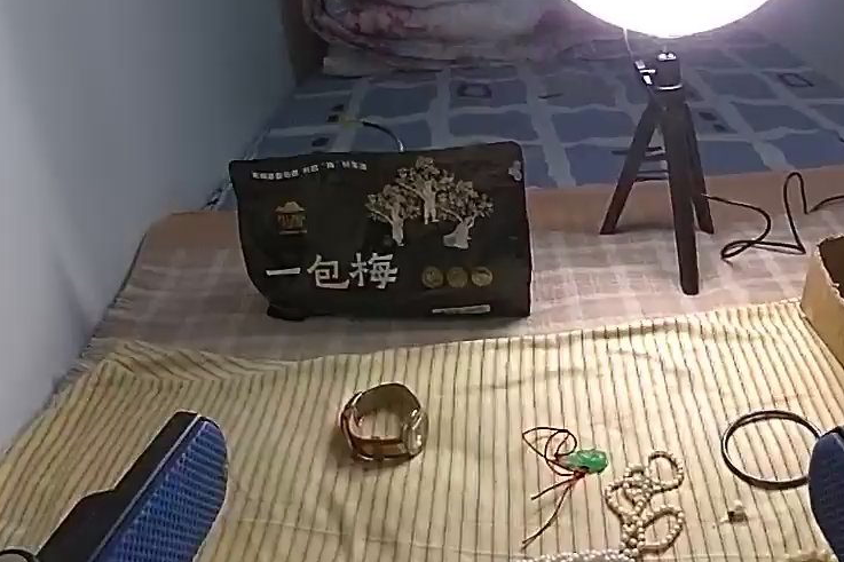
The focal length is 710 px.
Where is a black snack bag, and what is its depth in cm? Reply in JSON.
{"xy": [339, 231], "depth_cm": 55.7}
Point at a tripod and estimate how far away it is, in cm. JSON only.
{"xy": [664, 112], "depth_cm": 59.3}
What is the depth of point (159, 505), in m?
0.087
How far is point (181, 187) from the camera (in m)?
0.808
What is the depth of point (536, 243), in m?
0.690
